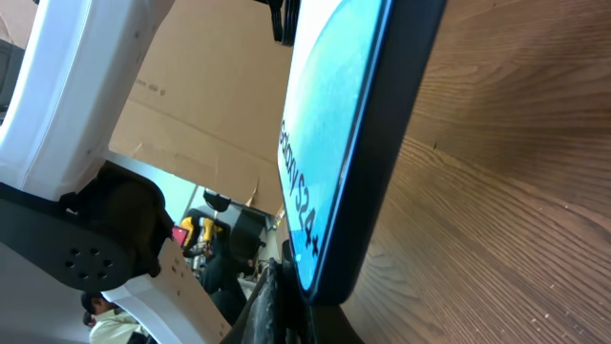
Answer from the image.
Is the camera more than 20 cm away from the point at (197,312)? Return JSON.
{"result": true}

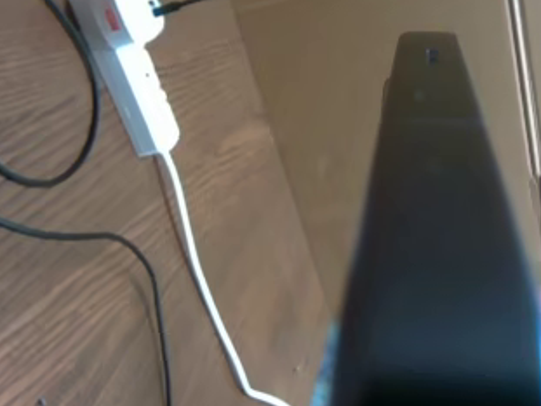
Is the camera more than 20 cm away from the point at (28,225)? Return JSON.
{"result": true}

